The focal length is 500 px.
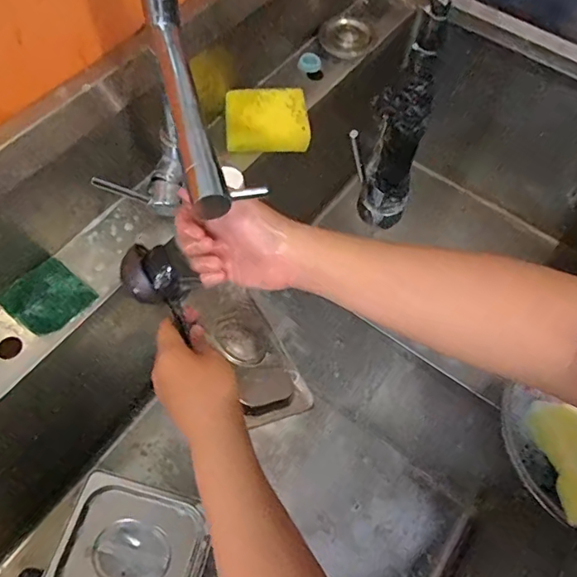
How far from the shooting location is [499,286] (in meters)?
0.36

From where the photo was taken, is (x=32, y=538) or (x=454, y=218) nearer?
(x=32, y=538)

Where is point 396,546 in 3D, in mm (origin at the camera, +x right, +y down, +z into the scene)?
(151, 362, 702)

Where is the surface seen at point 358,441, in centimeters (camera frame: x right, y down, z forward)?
(10.9, 23.7, 77.6)

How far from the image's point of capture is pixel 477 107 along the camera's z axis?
891 mm

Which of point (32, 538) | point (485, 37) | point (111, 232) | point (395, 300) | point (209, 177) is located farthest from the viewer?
point (485, 37)

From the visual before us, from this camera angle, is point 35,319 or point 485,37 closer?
point 35,319

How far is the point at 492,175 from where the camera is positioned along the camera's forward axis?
988 millimetres

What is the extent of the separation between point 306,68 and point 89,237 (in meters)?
0.40

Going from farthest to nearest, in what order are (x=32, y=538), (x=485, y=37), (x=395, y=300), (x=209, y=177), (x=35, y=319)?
(x=485, y=37), (x=32, y=538), (x=35, y=319), (x=395, y=300), (x=209, y=177)

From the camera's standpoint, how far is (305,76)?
743 mm

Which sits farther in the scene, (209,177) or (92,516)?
(92,516)

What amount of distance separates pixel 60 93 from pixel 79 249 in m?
0.16

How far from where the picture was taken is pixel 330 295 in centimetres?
41.9

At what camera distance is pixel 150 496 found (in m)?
0.63

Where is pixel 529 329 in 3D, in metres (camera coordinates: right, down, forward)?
(0.164, 0.028, 0.344)

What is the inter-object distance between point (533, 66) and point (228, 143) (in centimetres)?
49.4

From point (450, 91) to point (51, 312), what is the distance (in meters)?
0.75

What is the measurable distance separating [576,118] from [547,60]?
0.340 ft

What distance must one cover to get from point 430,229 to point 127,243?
764 mm

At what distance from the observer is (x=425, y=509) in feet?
2.39

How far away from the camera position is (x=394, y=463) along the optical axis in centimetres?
76.0

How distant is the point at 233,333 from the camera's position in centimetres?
51.1
